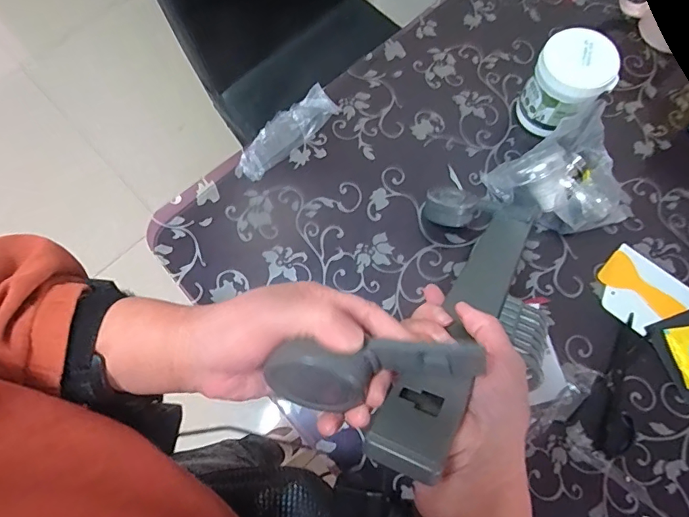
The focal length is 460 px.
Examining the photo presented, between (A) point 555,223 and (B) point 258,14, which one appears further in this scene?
(B) point 258,14

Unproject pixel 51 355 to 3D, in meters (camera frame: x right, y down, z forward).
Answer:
(-0.155, 0.051, 0.242)

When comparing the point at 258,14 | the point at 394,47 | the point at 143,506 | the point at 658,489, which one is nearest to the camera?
the point at 143,506

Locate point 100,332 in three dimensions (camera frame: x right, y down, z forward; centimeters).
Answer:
(-13.4, 4.1, 25.1)

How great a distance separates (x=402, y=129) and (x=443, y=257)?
184 millimetres

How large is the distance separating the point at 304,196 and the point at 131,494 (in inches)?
16.14

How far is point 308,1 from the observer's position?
121.8cm

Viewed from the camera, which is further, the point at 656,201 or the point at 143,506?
the point at 656,201

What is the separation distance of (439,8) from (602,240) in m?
0.41

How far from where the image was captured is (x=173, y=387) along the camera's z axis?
26.9 cm

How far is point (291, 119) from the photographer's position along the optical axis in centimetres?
60.0

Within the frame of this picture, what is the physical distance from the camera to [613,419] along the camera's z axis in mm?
474

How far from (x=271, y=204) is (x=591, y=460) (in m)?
0.45

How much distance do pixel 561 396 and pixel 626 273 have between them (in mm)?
169

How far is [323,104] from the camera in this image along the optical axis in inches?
24.12

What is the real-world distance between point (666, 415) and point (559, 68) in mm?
393

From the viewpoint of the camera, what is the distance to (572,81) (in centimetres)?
51.2

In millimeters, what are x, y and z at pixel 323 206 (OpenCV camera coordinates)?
(-26, -65, 573)

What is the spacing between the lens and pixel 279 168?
1.924 feet

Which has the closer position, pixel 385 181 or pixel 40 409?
pixel 40 409

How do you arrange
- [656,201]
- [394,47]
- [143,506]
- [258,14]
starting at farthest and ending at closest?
[258,14], [394,47], [656,201], [143,506]

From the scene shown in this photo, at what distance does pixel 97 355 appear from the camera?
0.25 m

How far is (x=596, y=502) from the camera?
1.500 ft
